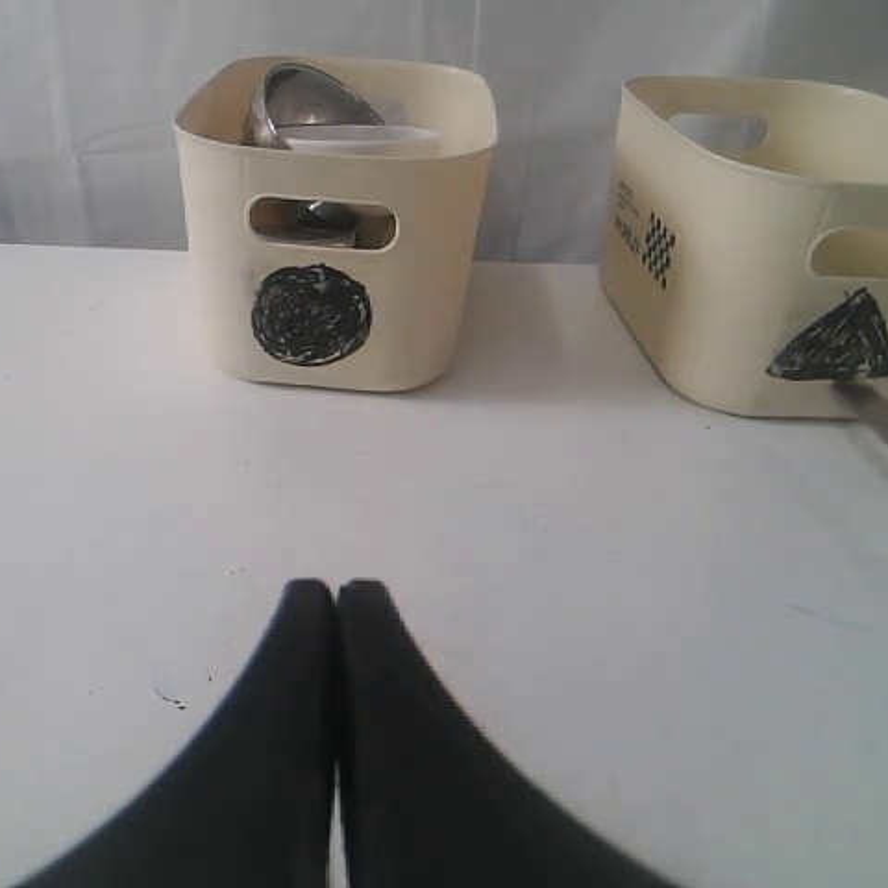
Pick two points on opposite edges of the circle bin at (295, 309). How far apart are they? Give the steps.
Real span ≈ 18.1 cm
Edge pixels: (185, 213), (477, 232)
Span in pixels = √((477 - 185)² + (232 - 213)²) = 293 px
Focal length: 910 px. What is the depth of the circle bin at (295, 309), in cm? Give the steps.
Depth = focal length × real span / span in pixels = 910 × 18.1 / 293 = 56.2 cm
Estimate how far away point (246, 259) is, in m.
0.552
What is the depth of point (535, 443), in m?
0.541
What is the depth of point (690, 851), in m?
0.306
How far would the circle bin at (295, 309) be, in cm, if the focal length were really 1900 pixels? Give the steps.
Depth = focal length × real span / span in pixels = 1900 × 18.1 / 293 = 117.4 cm
